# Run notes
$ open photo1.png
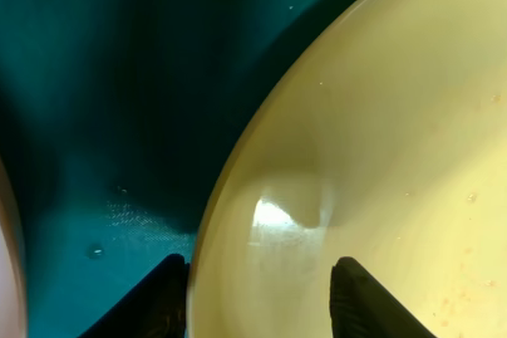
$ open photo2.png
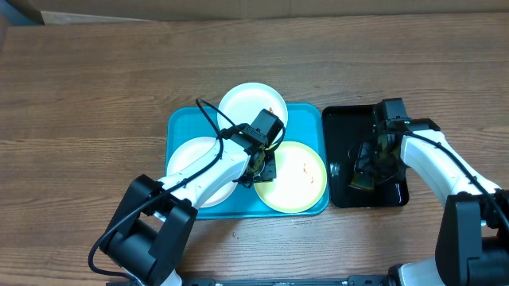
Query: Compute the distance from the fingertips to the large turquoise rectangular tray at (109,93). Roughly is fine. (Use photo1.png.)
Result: 5 centimetres
